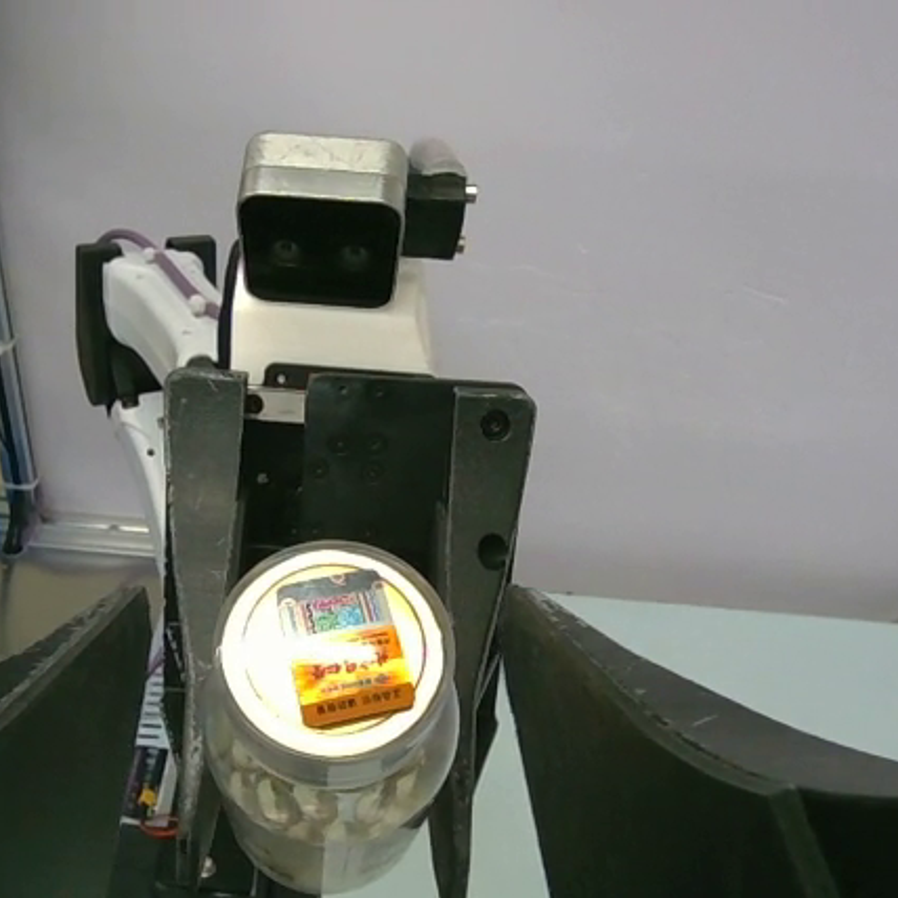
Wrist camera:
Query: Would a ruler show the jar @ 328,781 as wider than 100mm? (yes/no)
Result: No.
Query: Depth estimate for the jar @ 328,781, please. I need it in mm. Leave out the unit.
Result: 138
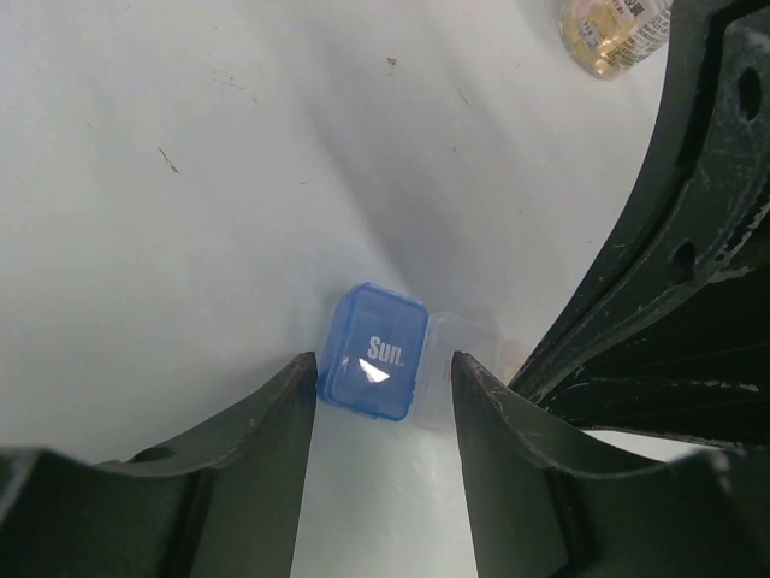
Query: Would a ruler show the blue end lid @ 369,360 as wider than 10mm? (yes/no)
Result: Yes.
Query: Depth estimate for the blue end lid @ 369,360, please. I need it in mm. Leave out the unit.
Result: 138
